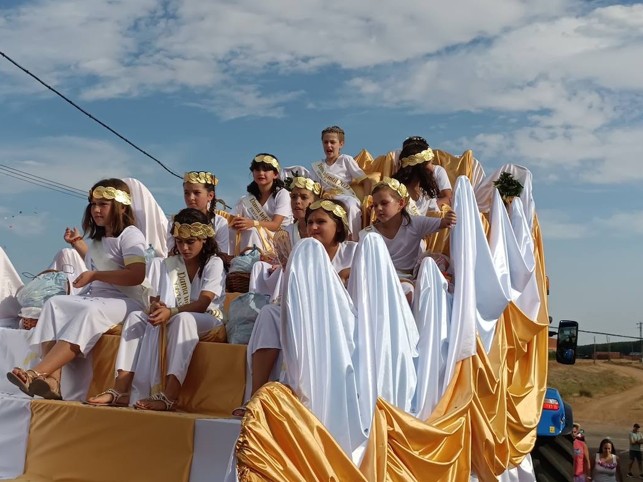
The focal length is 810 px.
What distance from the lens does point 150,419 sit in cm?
394

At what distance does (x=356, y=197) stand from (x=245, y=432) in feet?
14.4

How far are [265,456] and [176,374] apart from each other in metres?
1.38

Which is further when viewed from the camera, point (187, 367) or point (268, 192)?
point (268, 192)

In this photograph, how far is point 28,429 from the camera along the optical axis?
4.34 meters

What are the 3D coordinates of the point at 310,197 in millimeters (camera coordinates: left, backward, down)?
(75, -5752, -311)

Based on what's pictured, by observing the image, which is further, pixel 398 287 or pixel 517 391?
pixel 517 391

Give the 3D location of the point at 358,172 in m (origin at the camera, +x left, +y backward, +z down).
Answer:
(-0.36, -7.92, -0.66)

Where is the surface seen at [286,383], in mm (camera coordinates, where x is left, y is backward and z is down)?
(153, -3587, 629)

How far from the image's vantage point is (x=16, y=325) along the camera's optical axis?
5.76 m

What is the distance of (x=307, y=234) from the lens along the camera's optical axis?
534 cm

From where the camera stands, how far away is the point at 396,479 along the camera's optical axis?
3.77 metres

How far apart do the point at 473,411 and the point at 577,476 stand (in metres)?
7.14

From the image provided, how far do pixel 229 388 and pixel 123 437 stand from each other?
2.10 feet

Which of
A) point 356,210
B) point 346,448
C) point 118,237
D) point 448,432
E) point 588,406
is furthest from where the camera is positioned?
point 588,406

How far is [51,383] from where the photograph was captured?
14.7ft

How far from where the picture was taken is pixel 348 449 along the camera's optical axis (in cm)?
349

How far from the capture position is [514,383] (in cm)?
568

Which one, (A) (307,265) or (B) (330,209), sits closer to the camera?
(A) (307,265)

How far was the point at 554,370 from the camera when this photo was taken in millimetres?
48305

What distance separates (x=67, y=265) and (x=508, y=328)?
3.33m

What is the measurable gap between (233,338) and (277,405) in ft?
4.76

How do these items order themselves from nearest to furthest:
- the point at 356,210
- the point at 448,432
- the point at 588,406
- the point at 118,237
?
the point at 448,432 < the point at 118,237 < the point at 356,210 < the point at 588,406
